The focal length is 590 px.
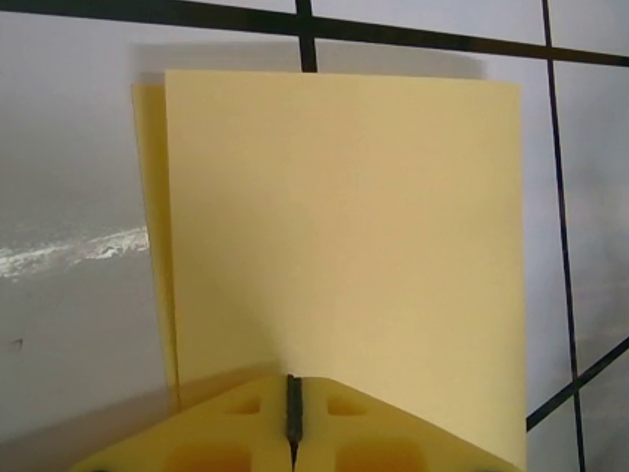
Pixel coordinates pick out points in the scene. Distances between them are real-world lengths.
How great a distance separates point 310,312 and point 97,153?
0.045 m

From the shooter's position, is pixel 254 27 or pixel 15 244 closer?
pixel 15 244

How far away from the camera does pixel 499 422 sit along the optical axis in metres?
0.148

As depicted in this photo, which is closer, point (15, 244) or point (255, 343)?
point (15, 244)

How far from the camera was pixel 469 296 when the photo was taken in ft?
0.442

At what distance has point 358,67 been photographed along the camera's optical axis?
113mm

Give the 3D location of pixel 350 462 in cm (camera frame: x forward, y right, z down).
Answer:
(7.5, 0.4, 2.8)

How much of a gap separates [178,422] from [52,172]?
36 millimetres

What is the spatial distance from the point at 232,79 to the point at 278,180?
18 mm

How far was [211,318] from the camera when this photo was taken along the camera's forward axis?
3.52 inches

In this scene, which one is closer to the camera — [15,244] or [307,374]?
[15,244]

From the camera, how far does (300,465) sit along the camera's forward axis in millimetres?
68

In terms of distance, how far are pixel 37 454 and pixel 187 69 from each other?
0.056 m

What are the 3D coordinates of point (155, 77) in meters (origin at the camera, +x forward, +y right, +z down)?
(0.083, -0.023, -0.023)

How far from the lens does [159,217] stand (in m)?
0.084

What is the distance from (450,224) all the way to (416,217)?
1.2 cm

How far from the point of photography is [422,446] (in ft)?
0.238

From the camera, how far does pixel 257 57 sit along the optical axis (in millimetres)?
95

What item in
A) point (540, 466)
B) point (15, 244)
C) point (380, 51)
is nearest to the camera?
point (15, 244)

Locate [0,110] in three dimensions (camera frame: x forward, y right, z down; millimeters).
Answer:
(68, -38, -15)

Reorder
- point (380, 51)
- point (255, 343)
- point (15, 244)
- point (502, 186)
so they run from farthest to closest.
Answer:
1. point (502, 186)
2. point (380, 51)
3. point (255, 343)
4. point (15, 244)

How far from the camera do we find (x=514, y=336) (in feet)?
0.493

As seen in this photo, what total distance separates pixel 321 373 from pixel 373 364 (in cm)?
1.3
